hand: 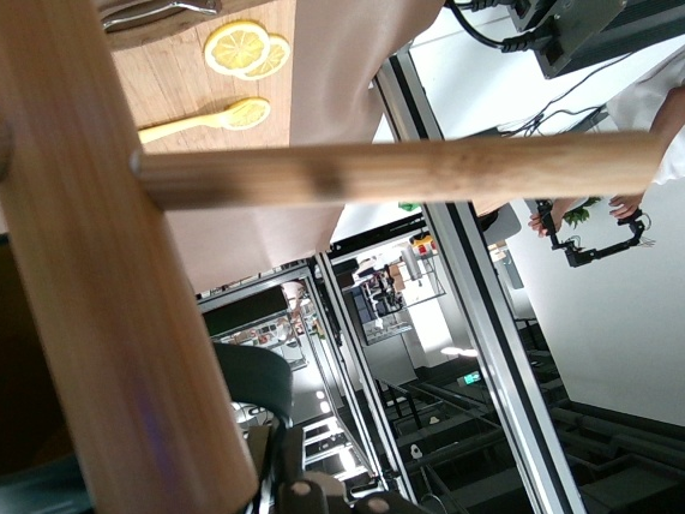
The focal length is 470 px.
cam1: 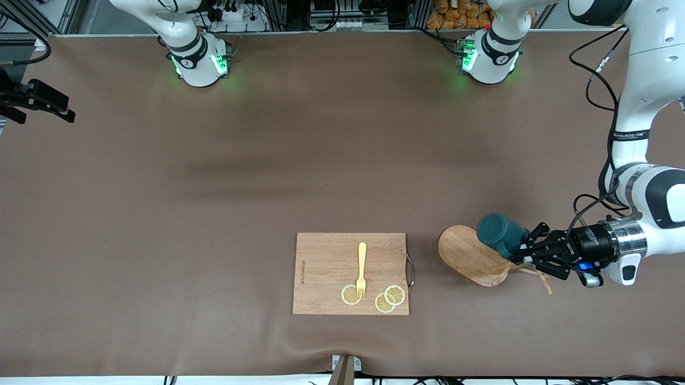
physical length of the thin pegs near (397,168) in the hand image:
3.1 inches
